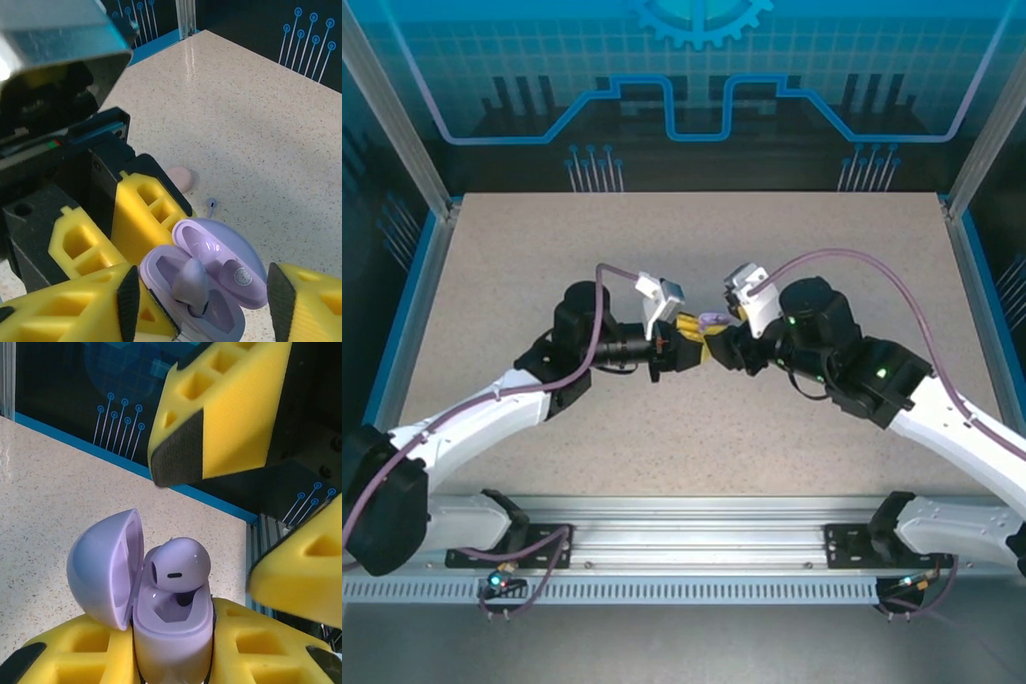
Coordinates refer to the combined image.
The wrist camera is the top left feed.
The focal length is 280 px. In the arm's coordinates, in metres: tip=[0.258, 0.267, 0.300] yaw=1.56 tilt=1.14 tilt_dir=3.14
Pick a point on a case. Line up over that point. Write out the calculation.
Case: pixel (162, 270)
Where the gripper would land: (204, 288)
Error right in the image ≈ -0.017 m
Error up in the image ≈ 0.009 m
Image right, in the arm's axes = (cos(yaw), sin(yaw)) = (cos(1.56), sin(1.56)) = (0.011, 1.000)
Image up, in the arm's axes = (-sin(yaw), cos(yaw)) = (-1.000, 0.011)
Move = error right * image right + error up * image up = -0.017 * (0.011, 1.000) + 0.009 * (-1.000, 0.011) = (-0.009, -0.017) m
Goal = tip + move = (0.258, 0.267) + (-0.009, -0.017) = (0.249, 0.250) m
Length of the move = sqrt((-0.009)^2 + (-0.017)^2) = 0.019 m
Lined up already (within 0.02 m)? 0.019 < 0.02, so yes
